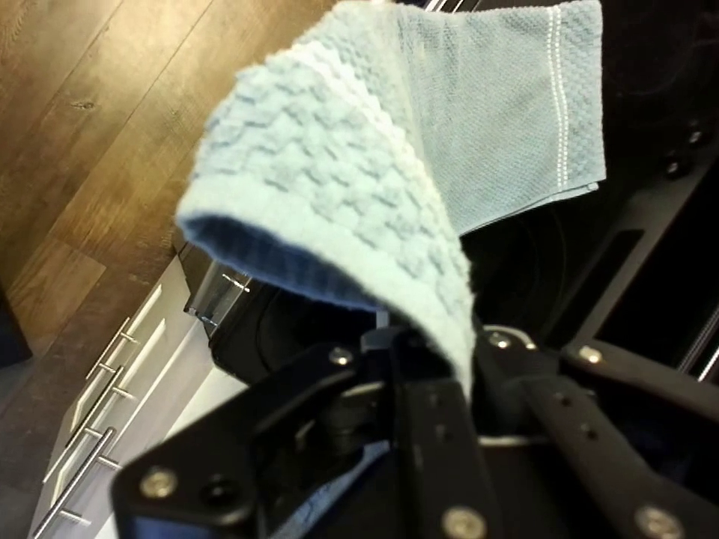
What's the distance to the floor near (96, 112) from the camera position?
123.5 centimeters
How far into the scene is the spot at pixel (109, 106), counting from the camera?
124.3 centimeters
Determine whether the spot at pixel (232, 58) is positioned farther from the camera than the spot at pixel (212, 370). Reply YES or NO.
YES
